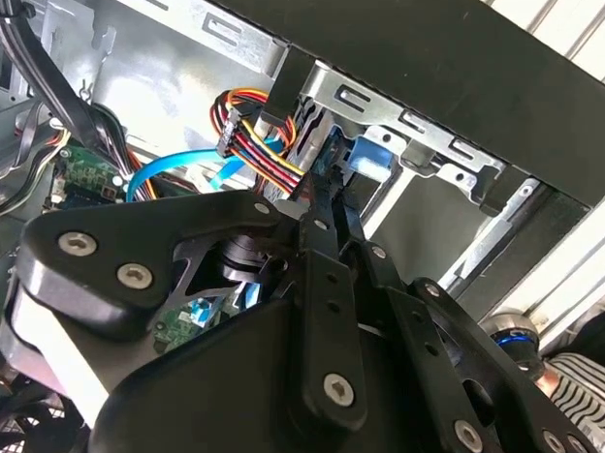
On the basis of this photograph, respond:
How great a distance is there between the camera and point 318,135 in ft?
0.544

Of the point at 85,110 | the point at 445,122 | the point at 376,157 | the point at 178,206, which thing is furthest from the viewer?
the point at 85,110

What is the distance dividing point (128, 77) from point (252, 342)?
0.274m

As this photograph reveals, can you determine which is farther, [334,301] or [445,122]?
[445,122]

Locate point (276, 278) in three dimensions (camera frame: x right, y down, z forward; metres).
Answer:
(-0.007, 0.015, 0.109)

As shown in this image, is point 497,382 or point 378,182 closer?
point 497,382

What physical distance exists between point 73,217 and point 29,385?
36.9cm

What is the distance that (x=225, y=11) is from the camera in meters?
0.112

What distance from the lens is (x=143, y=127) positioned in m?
0.301

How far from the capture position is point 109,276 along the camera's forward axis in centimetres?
6.7

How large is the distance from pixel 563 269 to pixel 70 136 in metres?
0.470

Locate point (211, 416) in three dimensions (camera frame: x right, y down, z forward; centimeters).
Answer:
(-1.4, 2.9, 5.7)

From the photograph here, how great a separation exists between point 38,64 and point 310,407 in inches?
7.02

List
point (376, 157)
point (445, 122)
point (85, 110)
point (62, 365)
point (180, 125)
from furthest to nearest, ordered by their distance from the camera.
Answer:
point (180, 125) → point (85, 110) → point (376, 157) → point (445, 122) → point (62, 365)

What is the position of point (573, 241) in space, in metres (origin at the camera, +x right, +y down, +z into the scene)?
(0.263, 0.015, 0.372)

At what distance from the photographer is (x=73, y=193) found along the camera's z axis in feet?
0.984

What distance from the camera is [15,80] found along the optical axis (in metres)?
0.203

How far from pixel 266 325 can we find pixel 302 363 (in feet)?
0.051

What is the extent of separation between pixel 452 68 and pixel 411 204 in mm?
156

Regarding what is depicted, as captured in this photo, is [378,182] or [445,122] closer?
[445,122]

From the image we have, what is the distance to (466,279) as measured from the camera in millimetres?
169

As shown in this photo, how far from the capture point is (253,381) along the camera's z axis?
0.066 metres

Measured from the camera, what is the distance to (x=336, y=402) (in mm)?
62
